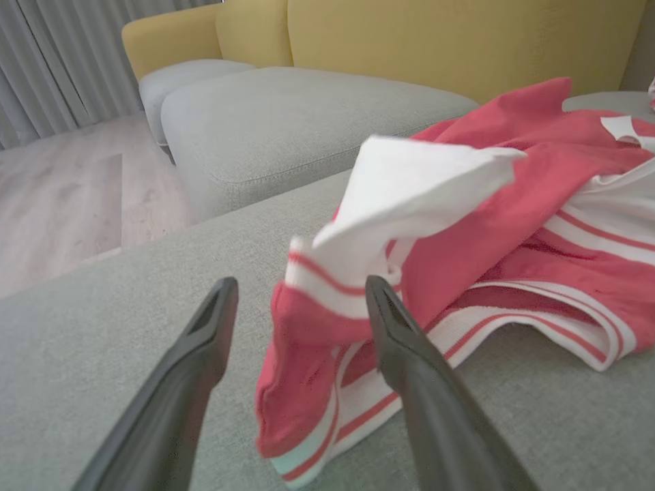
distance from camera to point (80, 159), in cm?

192.6 centimeters

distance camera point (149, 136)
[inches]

83.6 inches

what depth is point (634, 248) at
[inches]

7.2 inches

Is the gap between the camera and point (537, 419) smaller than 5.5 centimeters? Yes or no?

no

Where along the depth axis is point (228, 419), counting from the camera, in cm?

14.2 centimeters

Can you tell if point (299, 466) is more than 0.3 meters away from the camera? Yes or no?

no

